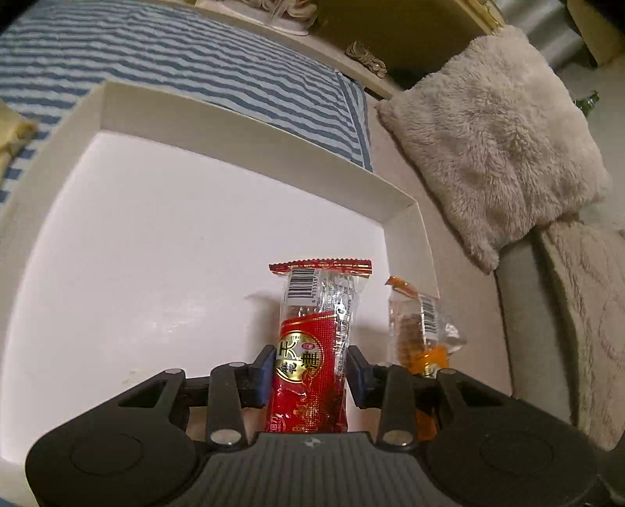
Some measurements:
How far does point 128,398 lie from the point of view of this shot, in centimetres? ~7.2 cm
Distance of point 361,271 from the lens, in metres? ~0.173 m
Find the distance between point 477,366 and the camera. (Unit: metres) ~0.366 m
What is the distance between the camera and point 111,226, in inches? ~6.4 in
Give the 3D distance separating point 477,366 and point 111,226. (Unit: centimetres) ~45.9 cm
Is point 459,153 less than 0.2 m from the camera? No
